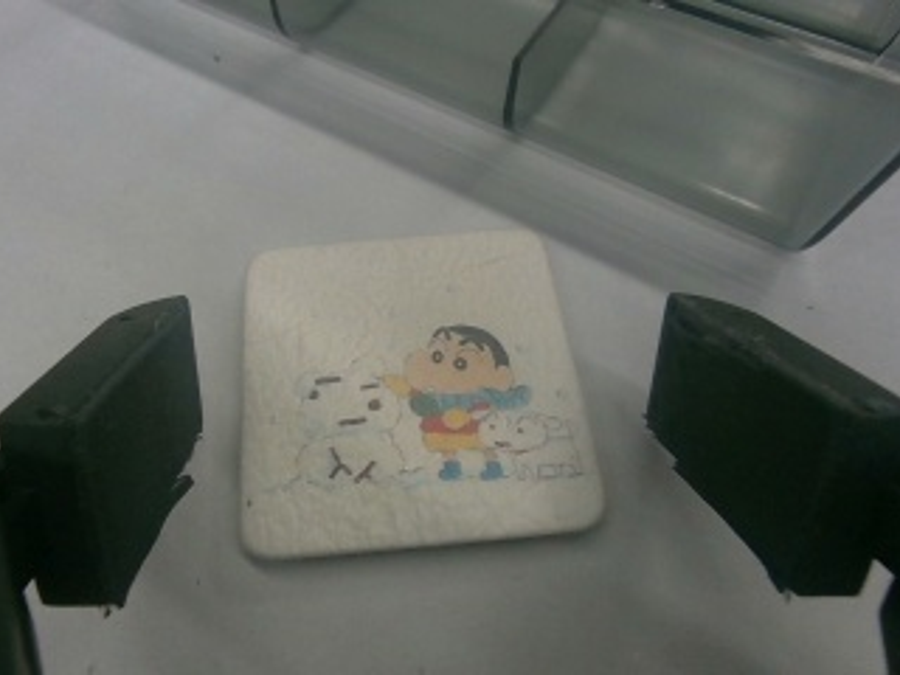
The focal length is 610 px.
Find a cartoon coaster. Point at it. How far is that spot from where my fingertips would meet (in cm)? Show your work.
Where the fingertips would meet: pixel (429, 372), depth ≈ 11.2 cm
Cartoon coaster: pixel (417, 445), depth ≈ 9.9 cm
Forward = object depth - fingertip depth = 9.9 - 11.2 = -1.3 cm
Right of the fingertips ≈ -0.3 cm
Down from the fingertips ≈ 1.1 cm
Distance = sqrt(forward^2 + right^2 + down^2) = sqrt((-1.3)^2 + (-0.3)^2 + 1.1^2) = 1.7 cm
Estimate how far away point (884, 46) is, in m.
0.129
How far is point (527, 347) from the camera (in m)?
0.107
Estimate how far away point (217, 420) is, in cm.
10.9
